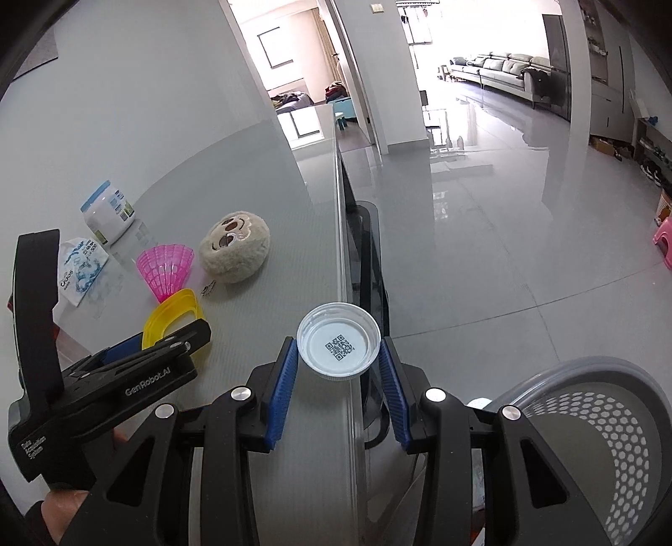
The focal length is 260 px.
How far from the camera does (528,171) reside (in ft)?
4.57

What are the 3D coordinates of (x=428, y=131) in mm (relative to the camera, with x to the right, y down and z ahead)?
(938, -1604, 2178)

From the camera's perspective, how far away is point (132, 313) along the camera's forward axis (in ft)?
0.85

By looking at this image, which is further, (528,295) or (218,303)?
(528,295)

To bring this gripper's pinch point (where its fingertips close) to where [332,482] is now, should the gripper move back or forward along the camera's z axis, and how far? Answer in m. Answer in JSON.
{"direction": "back", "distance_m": 0.025}

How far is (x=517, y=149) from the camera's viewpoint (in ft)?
5.32

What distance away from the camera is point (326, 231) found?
235 millimetres

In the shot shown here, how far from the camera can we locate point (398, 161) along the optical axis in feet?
6.08

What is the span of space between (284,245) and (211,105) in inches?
79.33

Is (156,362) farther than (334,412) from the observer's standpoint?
No

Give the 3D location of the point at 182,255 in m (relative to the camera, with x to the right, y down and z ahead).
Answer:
(-0.169, -0.035, 0.247)

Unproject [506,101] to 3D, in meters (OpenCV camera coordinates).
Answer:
(2.677, -2.926, 2.586)

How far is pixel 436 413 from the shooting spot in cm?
6.7

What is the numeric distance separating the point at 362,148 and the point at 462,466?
2585 mm

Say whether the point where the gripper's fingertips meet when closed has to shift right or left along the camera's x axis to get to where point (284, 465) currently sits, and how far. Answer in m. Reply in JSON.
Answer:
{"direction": "left", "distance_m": 0.030}

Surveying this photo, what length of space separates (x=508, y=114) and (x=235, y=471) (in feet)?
12.90

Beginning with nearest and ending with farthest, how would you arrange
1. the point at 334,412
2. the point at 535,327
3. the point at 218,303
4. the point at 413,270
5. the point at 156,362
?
the point at 156,362 → the point at 334,412 → the point at 218,303 → the point at 535,327 → the point at 413,270

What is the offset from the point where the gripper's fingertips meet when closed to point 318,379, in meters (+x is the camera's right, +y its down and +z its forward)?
(-0.012, 0.018, 0.016)

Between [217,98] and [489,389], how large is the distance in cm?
247.9

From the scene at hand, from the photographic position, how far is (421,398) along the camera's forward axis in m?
0.07

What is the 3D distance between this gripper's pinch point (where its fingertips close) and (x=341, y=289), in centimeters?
6.7

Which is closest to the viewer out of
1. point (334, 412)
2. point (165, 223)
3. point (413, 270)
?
point (334, 412)

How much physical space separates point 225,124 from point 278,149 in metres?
1.74

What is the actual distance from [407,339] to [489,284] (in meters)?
0.44

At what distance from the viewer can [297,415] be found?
13.4 centimetres

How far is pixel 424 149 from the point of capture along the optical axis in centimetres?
191.4

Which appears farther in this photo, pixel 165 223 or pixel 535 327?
pixel 535 327
